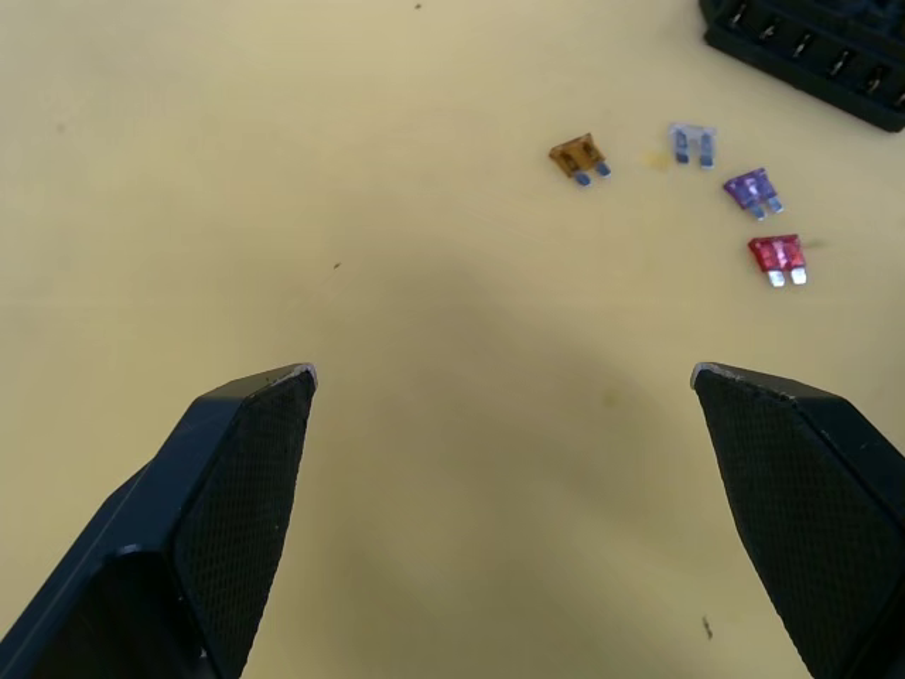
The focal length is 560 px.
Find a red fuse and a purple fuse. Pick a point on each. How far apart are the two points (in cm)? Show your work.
Red fuse: pixel (778, 253), depth ≈ 18.5 cm
Purple fuse: pixel (752, 190), depth ≈ 19.8 cm
Offset in the image plane ≈ 2.5 cm
Depth offset = 19.8 - 18.5 = 1.3 cm
Straight-line distance = sqrt(offset in the image plane^2 + depth offset^2) = sqrt(2.5^2 + 1.3^2) = 2.8 cm
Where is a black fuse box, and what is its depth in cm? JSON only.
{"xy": [837, 50], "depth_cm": 21.9}
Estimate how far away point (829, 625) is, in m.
0.07
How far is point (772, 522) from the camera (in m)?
0.08
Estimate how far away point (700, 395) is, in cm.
10.2
